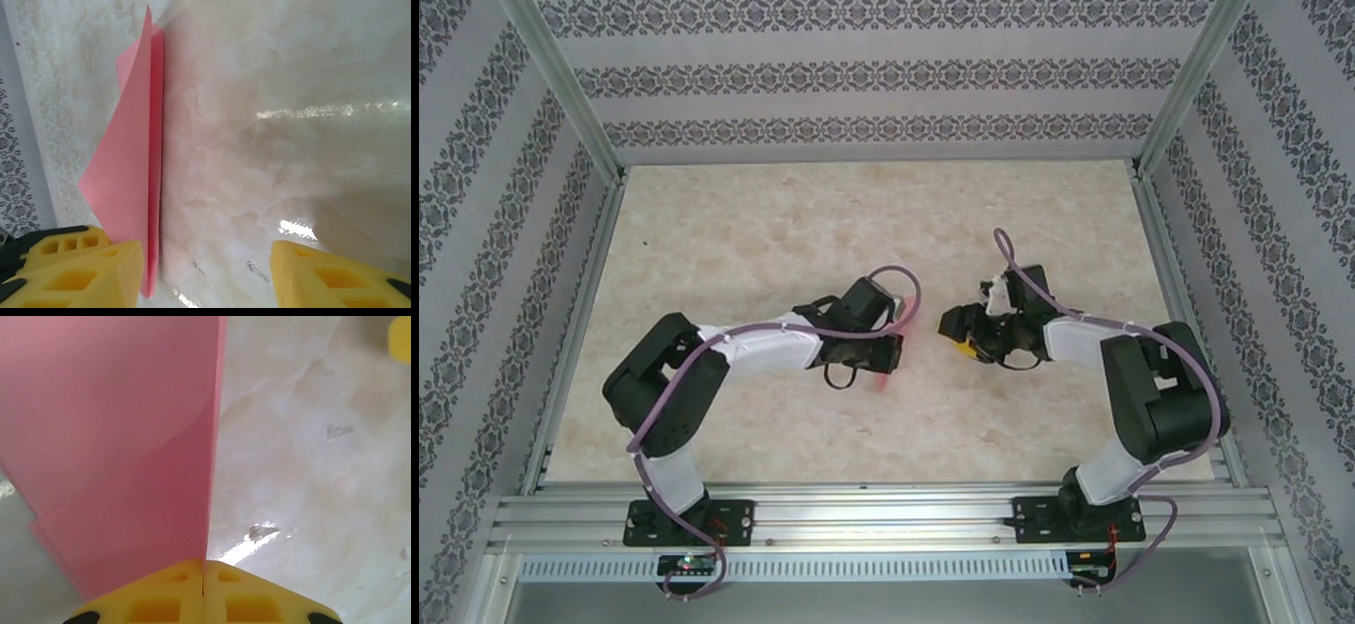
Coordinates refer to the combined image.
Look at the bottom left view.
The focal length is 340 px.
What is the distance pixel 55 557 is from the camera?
105 mm

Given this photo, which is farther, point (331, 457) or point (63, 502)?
point (331, 457)

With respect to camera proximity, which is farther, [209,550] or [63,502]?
[209,550]

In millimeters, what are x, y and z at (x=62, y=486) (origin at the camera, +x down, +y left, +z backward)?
(5, 44, -104)

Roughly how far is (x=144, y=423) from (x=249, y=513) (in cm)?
5.2

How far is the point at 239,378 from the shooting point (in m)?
0.12

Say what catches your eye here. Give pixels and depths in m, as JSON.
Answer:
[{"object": "folded pink paper", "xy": [103, 399], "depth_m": 0.106}]

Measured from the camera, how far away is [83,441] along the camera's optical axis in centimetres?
10.5

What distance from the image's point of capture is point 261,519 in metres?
0.13

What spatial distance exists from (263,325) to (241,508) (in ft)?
0.23

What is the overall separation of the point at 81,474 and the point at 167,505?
0.03 m

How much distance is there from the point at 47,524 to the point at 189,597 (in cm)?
5.6

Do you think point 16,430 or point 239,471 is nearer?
point 16,430

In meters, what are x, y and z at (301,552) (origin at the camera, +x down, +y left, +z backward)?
(0.034, -0.039, -0.139)

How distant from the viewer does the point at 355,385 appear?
0.14m

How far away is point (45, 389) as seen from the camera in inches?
3.91

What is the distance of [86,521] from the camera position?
0.11 metres

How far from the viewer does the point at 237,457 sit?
125 mm
